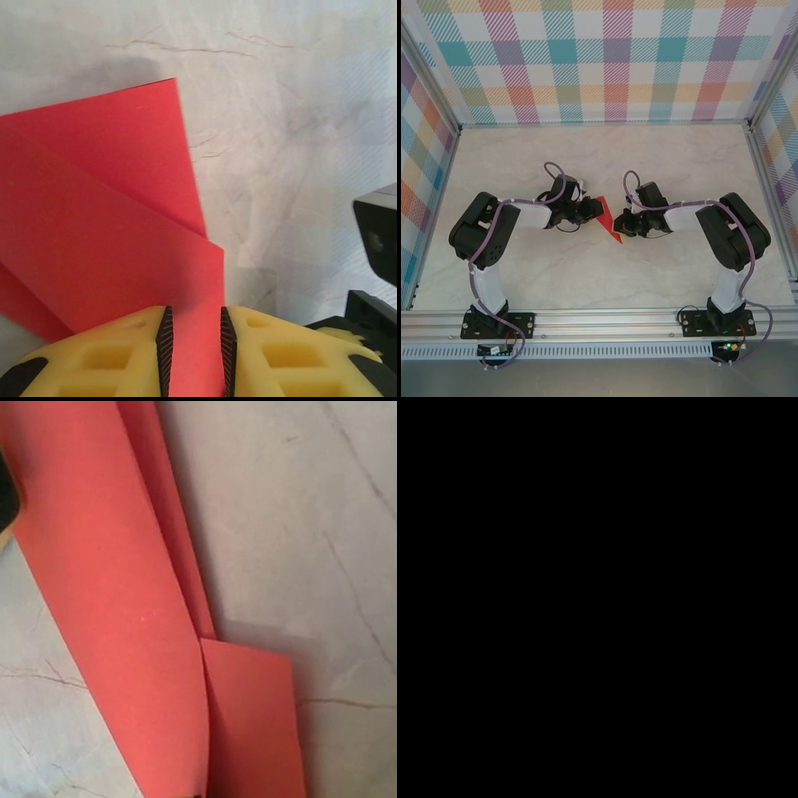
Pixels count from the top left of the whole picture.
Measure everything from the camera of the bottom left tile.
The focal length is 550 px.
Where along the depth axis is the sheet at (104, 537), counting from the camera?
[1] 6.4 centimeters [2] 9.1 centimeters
2
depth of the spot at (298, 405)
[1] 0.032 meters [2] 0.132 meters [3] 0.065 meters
3
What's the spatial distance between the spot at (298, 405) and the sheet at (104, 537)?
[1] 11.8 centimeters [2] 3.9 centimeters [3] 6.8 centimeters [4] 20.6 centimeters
2
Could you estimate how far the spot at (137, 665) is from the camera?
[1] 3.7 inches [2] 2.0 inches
1
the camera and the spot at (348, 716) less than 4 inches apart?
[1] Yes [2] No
1
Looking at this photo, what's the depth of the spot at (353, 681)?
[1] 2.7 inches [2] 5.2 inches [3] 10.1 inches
1
